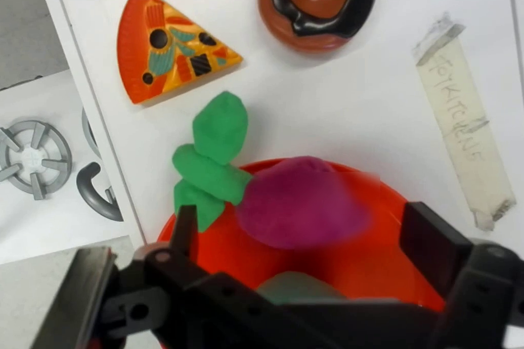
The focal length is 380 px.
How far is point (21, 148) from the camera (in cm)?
65.9
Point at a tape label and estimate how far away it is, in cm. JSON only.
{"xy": [466, 131], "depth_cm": 21.6}
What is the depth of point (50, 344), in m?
0.08
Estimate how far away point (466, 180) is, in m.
0.22
